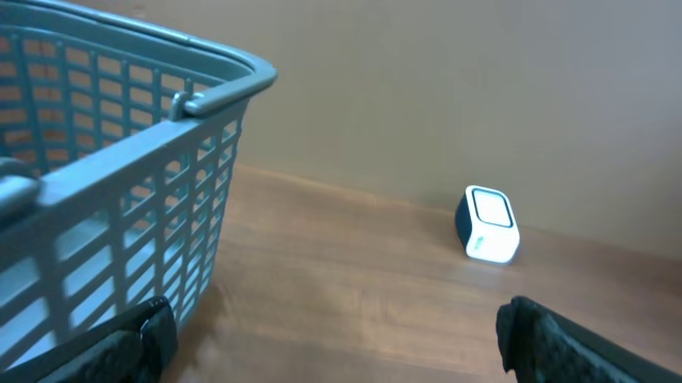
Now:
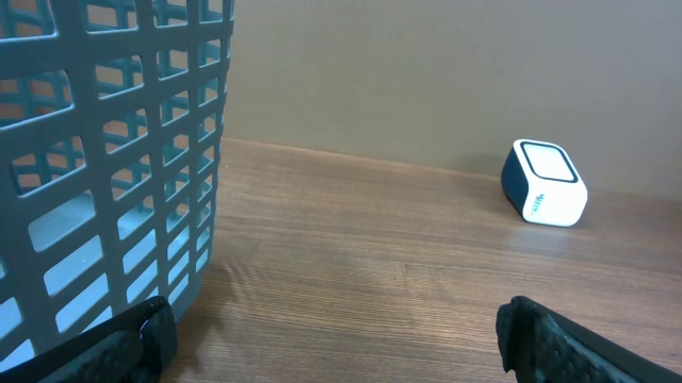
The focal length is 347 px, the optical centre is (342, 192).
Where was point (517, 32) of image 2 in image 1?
[475, 98]
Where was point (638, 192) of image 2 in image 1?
[571, 233]
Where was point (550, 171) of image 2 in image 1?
[492, 217]
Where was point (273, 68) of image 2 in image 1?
[267, 108]
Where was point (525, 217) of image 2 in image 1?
[468, 254]
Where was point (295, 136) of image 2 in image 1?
[282, 165]
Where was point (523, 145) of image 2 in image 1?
[474, 191]
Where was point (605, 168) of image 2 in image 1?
[545, 212]
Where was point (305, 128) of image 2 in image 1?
[291, 159]
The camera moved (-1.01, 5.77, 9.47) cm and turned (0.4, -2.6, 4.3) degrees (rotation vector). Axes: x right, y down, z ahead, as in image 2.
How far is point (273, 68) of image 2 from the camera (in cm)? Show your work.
In image 1: (267, 108)
Lens distortion: small
With the camera's turn undone = (267, 108) rotated by (-0.4, 2.6, -4.3) degrees = (278, 117)
Disparity in y = 117 - 68 = 49 px
Pixels from centre = 117 - 192 = -75 px
Depth = (focal length · move down - pixels from centre · move ahead) / disparity = (347 · 5.77 - (-75) · 9.47) / 49 = (2002.19 - (-710.25)) / 49 = 2712.44 / 49 = 55.4 cm
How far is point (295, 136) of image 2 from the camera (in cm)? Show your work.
In image 1: (282, 165)
Lens distortion: small
With the camera's turn undone = (282, 165) rotated by (-0.4, 2.6, -4.3) degrees = (296, 172)
Disparity in y = 172 - 136 = 36 px
Pixels from centre = 172 - 192 = -20 px
Depth = (focal length · move down - pixels from centre · move ahead) / disparity = (347 · 5.77 - (-20) · 9.47) / 36 = (2002.19 - (-189.4)) / 36 = 2191.59 / 36 = 60.9 cm
